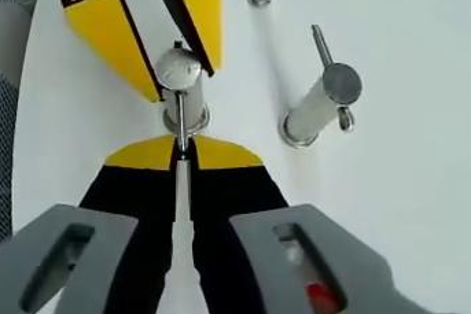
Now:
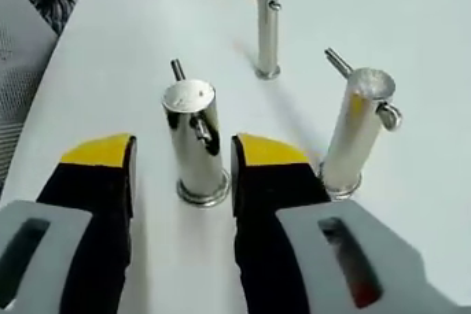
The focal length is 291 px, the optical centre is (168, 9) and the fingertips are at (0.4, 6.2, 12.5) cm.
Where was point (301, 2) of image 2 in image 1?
out of view
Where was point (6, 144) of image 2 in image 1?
[6, 30]
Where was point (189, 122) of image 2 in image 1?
[174, 95]
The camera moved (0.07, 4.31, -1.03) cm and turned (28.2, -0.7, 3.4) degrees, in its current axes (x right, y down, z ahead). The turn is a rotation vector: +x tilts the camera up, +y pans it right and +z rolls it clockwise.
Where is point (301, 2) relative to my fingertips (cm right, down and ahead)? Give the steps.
Same point in image 1: out of view, so can't triangulate
Estimated depth ≈ 30.8 cm
Right of the camera ≈ 15.1 cm
Down from the camera ≈ -0.9 cm
Offset = (right, down, depth) - fingertips = (15.1, -0.9, 30.8) - (0.4, 6.2, 12.5) = (14.7, -7.1, 18.3) cm
Is that point where the fingertips would close? no
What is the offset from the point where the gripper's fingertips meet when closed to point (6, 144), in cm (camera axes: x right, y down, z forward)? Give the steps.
Same point in image 1: (6, 30)
Lens distortion: too large to triangulate
Estimated depth ≈ 19.2 cm
Right of the camera ≈ -13.3 cm
Down from the camera ≈ 11.0 cm
Offset = (right, down, depth) - fingertips = (-13.3, 11.0, 19.2) - (0.4, 6.2, 12.5) = (-13.7, 4.8, 6.7) cm
Is that point where the fingertips would close? no
